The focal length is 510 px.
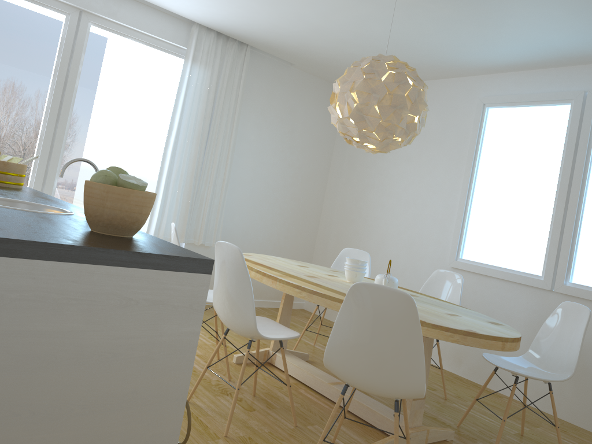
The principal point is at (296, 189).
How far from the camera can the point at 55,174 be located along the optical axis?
4.35 meters

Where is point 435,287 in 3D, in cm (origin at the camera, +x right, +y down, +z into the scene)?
(108, 75, 395)

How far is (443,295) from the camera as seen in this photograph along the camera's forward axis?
389 centimetres

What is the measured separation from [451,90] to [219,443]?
3892 millimetres

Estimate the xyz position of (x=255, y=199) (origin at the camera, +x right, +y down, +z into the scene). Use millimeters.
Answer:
(-442, 109, 5551)

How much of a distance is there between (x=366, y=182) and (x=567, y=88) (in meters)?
2.22

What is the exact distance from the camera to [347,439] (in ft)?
8.81

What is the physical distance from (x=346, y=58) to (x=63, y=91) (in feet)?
8.59

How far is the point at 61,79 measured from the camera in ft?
14.2

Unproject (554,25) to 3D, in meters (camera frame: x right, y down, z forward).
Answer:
(1.77, -1.12, 3.50)

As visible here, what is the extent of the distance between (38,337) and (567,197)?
12.8ft

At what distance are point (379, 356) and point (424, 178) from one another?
3281 mm

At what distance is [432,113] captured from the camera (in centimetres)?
515

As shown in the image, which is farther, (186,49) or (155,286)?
(186,49)

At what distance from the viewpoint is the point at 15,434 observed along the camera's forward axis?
1099 mm

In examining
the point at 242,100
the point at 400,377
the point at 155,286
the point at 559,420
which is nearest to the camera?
the point at 155,286

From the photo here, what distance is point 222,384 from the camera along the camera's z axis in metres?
3.12

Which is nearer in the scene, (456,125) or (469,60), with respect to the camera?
(469,60)

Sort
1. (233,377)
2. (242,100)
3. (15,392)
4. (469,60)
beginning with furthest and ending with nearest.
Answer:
(242,100), (469,60), (233,377), (15,392)

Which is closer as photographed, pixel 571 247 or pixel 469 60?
pixel 571 247

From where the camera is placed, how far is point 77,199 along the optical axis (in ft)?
14.8

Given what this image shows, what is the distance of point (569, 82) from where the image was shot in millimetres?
4133

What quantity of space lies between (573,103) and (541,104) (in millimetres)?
255
